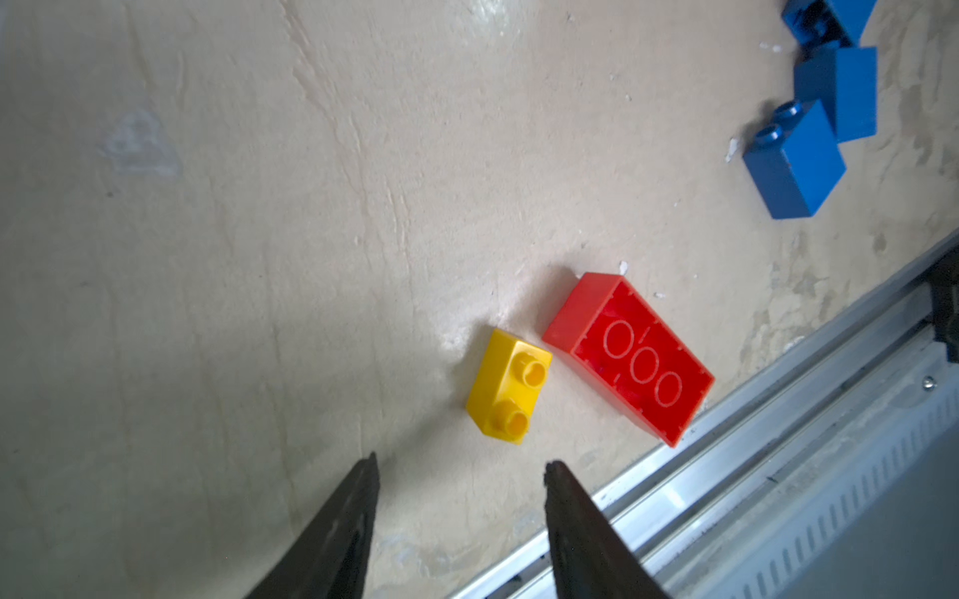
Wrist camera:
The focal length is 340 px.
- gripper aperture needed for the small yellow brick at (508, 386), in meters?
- ~0.022m.
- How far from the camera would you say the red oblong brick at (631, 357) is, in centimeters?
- ~12.1cm.
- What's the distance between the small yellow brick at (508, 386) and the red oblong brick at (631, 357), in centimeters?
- ~4.7cm.
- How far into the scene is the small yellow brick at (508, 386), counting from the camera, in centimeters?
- ~11.2cm.
